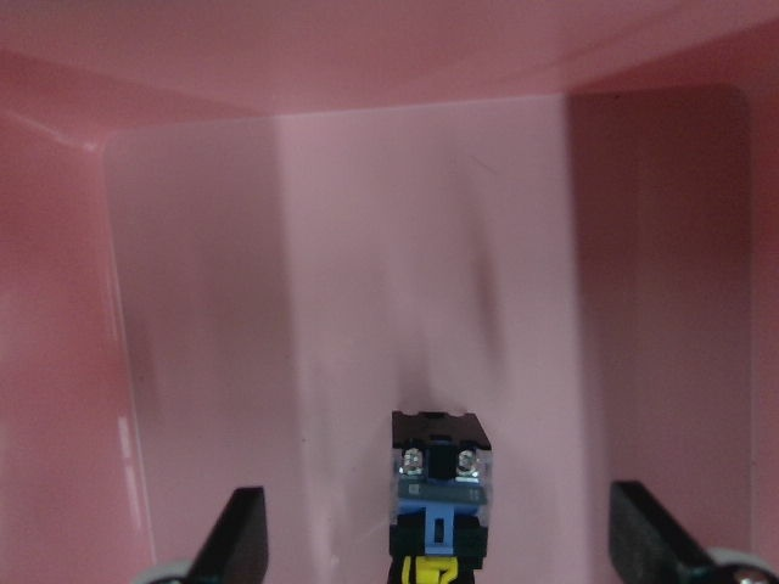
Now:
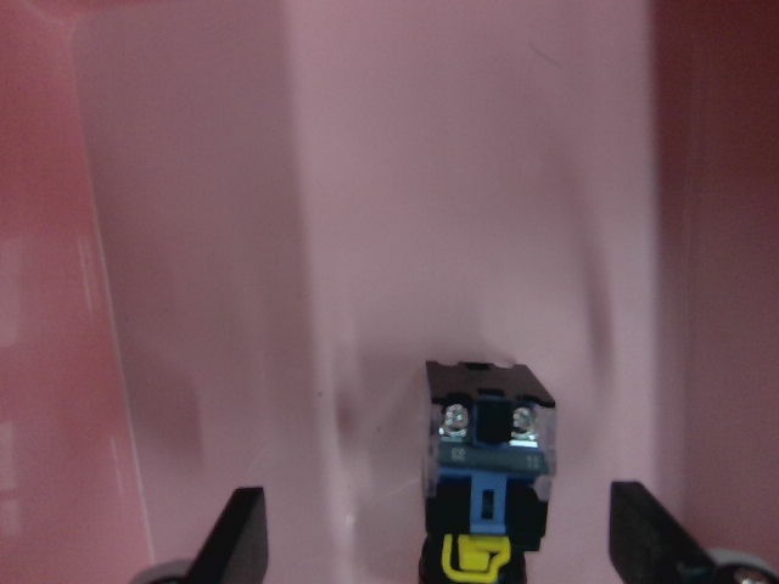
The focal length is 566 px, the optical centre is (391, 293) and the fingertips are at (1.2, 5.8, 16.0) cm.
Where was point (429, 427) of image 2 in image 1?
[392, 467]
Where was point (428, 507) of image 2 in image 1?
[391, 534]
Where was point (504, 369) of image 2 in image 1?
[456, 417]
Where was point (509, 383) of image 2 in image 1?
[456, 430]
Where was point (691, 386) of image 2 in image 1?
[613, 429]
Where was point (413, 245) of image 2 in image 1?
[380, 315]
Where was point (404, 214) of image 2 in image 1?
[373, 291]
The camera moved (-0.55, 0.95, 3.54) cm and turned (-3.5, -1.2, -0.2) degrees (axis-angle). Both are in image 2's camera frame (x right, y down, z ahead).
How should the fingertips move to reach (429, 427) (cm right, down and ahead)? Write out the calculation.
In image 1: (392, 467)
Lens distortion: small
With the camera's turn undone = (392, 467) rotated by (3.5, 1.2, 0.2) degrees = (403, 430)
Shift in x = 403 - 429 = -26 px
Pixels from centre = 403 - 391 = 12 px
Depth = (focal length · move right - pixels from centre · move ahead) / shift = (566 · (-0.55) - 12 · 3.54) / (-26) = (-311.3 - 42.48) / (-26) = -353.78 / (-26) = 13.6 cm
Right of the camera = (x - centre x) · depth / focal length = (429 - 391) · 13.6 / 566 = 0.9 cm
Down from the camera = (y - centre y) · depth / focal length = (427 - 293) · 13.6 / 566 = 3.2 cm
Offset = (right, down, depth) - fingertips = (0.9, 3.2, 13.6) - (1.2, 5.8, 16.0) = (-0.3, -2.6, -2.4) cm
Would closing now pinch that exact spot? no
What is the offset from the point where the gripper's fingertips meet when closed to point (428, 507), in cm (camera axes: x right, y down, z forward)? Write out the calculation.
In image 1: (391, 534)
Lens distortion: small
With the camera's turn undone = (391, 534) rotated by (3.5, 1.2, 0.2) degrees = (402, 494)
Shift in x = 402 - 428 = -26 px
Pixels from centre = 402 - 391 = 11 px
Depth = (focal length · move right - pixels from centre · move ahead) / shift = (566 · (-0.55) - 11 · 3.54) / (-26) = (-311.3 - 38.94) / (-26) = -350.24 / (-26) = 13.5 cm
Right of the camera = (x - centre x) · depth / focal length = (428 - 391) · 13.5 / 566 = 0.9 cm
Down from the camera = (y - centre y) · depth / focal length = (507 - 293) · 13.5 / 566 = 5.1 cm
Offset = (right, down, depth) - fingertips = (0.9, 5.1, 13.5) - (1.2, 5.8, 16.0) = (-0.3, -0.7, -2.5) cm
Would closing now pinch that exact spot? yes
